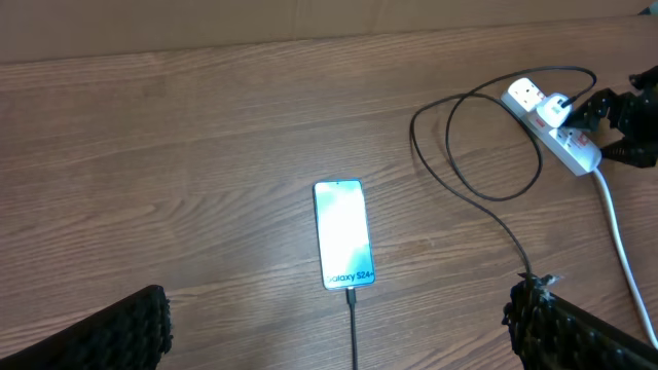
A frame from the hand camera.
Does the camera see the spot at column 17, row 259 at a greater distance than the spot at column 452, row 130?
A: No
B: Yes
A: No
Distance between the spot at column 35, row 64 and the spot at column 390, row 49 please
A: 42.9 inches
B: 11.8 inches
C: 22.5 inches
C: 22.5 inches
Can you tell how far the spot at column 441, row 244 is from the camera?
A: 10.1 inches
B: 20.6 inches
B: 20.6 inches
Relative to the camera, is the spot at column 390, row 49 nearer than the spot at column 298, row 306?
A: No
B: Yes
A: No
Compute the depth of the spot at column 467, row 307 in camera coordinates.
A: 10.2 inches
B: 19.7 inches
B: 19.7 inches
